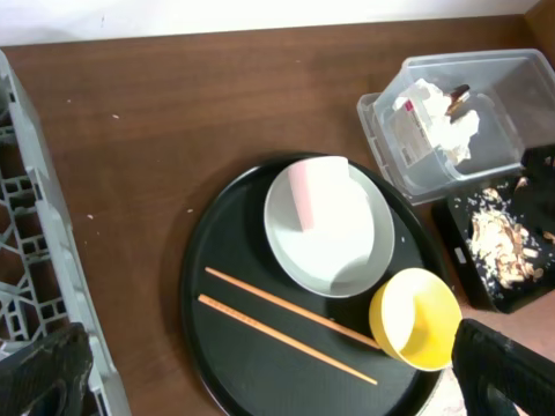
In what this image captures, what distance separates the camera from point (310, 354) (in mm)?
442

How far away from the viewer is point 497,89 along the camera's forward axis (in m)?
0.706

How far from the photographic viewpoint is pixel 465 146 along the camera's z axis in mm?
619

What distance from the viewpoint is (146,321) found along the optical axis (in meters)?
0.399

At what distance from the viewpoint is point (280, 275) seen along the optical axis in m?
0.462

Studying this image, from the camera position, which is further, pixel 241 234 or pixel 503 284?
pixel 503 284

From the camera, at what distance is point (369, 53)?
650 mm

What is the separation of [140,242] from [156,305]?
0.074 meters

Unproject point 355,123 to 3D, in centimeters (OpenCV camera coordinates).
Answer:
(12.2, -13.3, 58.9)

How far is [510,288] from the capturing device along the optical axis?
580mm

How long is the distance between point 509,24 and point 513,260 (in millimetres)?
566

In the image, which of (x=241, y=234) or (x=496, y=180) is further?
(x=496, y=180)

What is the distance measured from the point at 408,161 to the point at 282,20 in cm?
29.4

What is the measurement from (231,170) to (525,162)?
0.322m

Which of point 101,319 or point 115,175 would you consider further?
point 115,175

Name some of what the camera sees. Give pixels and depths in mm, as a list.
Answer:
- bench (193, 93): 510 mm
- grey-white plate (349, 260): 500 mm
- round black tray (234, 231): 460 mm
- pink cup (318, 193): 511 mm

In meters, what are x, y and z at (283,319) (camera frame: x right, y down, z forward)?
(0.007, 0.133, 0.446)

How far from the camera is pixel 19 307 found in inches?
13.82
